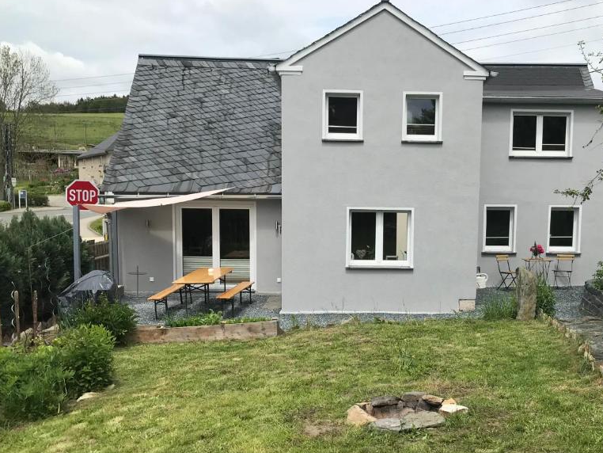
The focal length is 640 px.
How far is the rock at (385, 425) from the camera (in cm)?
661.7
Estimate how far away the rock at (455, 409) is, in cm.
702.7
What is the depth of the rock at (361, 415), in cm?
694.5
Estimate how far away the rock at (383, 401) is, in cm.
727.3
